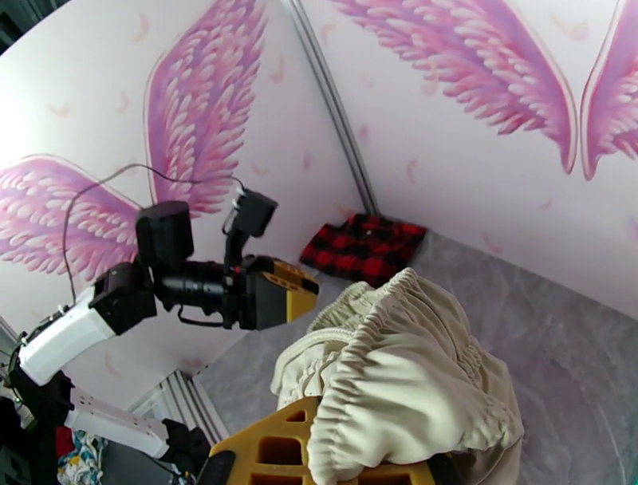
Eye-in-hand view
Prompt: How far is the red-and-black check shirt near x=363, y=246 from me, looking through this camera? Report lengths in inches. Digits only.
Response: 33.2

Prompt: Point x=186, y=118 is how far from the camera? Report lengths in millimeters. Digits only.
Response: 641

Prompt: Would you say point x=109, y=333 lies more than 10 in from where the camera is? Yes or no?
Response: yes

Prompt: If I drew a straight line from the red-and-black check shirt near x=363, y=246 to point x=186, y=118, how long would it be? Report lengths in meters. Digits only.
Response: 0.522

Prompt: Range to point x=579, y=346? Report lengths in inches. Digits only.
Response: 18.3

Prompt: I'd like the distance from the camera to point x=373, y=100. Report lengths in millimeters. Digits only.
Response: 718

